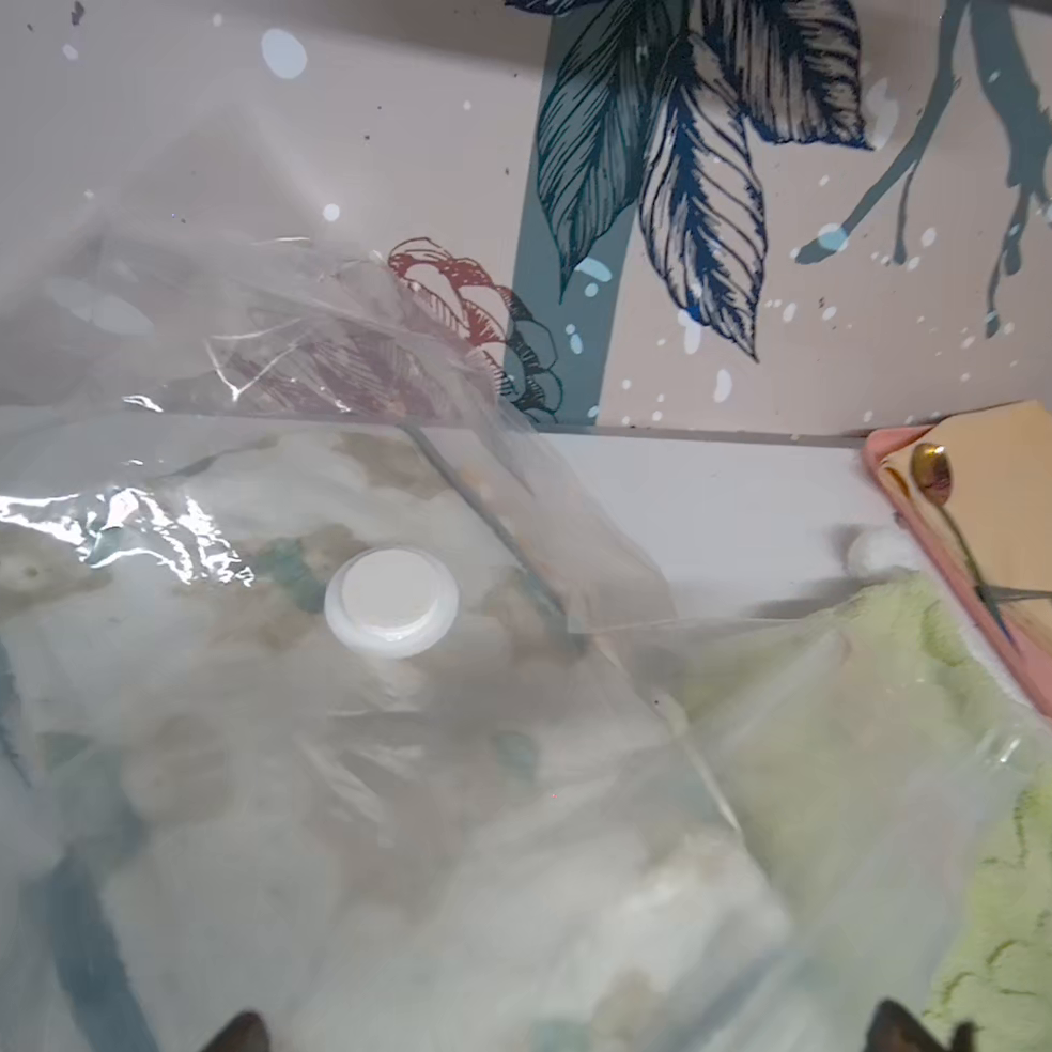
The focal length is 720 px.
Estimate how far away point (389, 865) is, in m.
0.257
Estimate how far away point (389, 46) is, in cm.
41.8
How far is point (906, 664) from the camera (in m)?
0.475
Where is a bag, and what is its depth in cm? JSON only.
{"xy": [315, 802], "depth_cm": 26.4}
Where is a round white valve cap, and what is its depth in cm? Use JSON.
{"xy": [391, 603], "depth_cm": 32.2}
